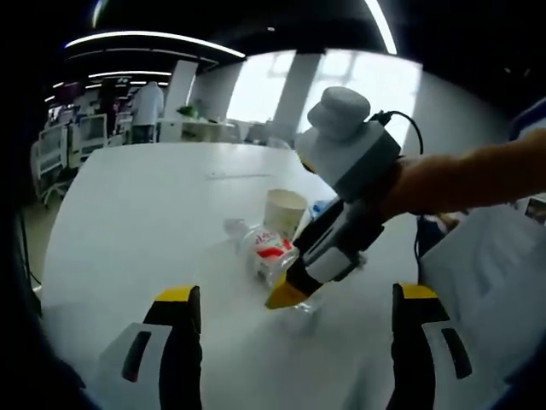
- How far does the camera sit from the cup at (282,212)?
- About 25.3 cm.
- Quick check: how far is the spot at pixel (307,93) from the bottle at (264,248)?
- About 331.9 cm.
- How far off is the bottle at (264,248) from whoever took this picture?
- About 20.2 cm.
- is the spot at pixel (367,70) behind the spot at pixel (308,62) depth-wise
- No.
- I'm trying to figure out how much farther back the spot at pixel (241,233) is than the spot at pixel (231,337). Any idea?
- About 9.3 cm.
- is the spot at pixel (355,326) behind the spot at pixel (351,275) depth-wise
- No.
